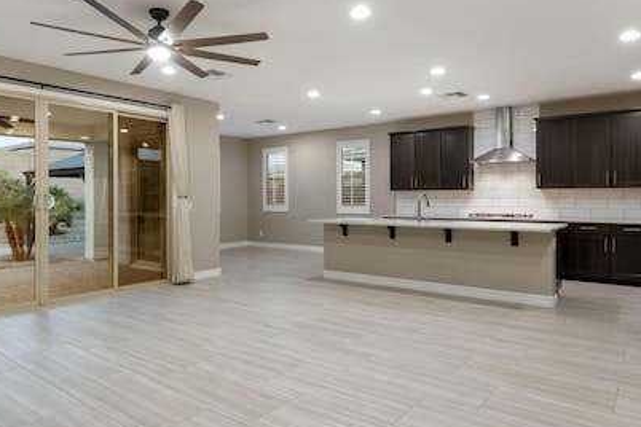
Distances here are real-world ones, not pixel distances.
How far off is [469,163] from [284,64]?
432 cm

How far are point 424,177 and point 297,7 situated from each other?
541 centimetres

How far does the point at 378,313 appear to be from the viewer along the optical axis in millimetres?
4850

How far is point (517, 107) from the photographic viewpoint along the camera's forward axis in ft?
25.7

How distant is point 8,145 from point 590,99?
8.16 metres

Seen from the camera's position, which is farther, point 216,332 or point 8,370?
point 216,332

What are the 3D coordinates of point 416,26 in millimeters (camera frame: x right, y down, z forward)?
(875, -1733, 4172)

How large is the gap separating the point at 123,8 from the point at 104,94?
88.2 inches

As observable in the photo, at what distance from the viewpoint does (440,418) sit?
2.56m

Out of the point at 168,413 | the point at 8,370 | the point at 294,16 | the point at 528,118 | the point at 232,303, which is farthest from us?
the point at 528,118

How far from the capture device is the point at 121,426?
2.37 meters

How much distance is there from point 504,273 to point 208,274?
13.7 ft

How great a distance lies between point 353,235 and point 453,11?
3599 millimetres

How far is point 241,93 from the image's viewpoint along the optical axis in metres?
6.52

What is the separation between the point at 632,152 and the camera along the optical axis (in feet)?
21.8

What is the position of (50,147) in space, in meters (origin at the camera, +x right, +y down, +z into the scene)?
(-3.19, -0.78, 5.00)

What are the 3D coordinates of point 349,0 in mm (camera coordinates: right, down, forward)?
(226, -1714, 3584)

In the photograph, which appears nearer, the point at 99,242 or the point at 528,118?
the point at 99,242

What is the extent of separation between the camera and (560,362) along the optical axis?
349cm

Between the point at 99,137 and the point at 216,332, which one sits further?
the point at 99,137

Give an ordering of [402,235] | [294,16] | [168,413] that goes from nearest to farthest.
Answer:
[168,413], [294,16], [402,235]

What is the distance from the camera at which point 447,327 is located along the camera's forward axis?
4348 mm

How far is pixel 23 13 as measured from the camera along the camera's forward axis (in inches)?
141
